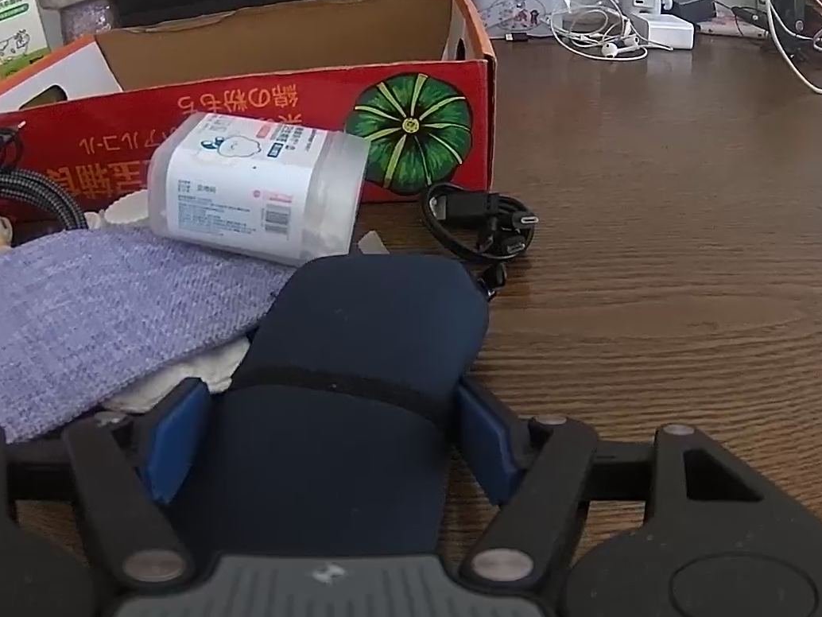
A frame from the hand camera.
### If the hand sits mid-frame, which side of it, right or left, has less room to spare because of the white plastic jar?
Left.

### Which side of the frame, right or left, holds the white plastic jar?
Left.

